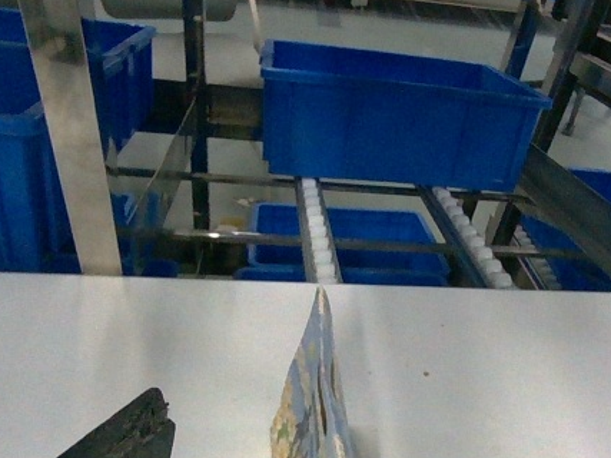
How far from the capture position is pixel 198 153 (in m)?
1.24

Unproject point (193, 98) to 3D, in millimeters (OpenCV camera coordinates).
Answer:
(-211, -249, 1150)

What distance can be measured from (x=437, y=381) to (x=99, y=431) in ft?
1.42

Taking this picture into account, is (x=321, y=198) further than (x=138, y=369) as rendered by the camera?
Yes

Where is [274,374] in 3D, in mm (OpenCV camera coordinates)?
(-26, 122, 475)

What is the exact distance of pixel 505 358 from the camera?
0.51m

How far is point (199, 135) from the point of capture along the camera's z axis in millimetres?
1204

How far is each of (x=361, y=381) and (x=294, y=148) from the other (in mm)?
540

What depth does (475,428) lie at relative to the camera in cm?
44.2

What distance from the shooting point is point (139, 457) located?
0.281 ft

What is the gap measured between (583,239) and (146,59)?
82.4 cm

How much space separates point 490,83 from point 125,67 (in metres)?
0.67

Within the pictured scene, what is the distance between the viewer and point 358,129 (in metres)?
0.93

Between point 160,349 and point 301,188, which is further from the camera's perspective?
point 301,188

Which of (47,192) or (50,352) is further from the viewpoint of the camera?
(47,192)

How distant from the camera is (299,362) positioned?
0.37 m

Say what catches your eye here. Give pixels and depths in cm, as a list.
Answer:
- tabletop (504, 398): 46.9 cm

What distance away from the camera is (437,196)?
0.96 meters
